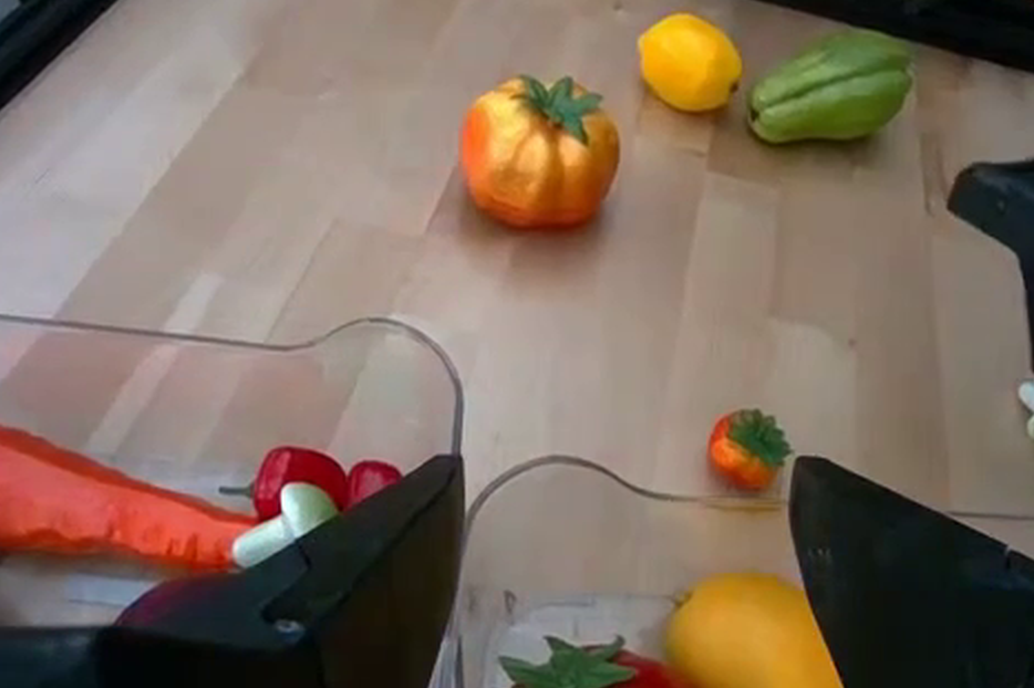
the pumpkin aperture needed: 7.9 cm
the pumpkin distance from viewpoint: 34.2 cm
the carrot camera distance: 24.7 cm
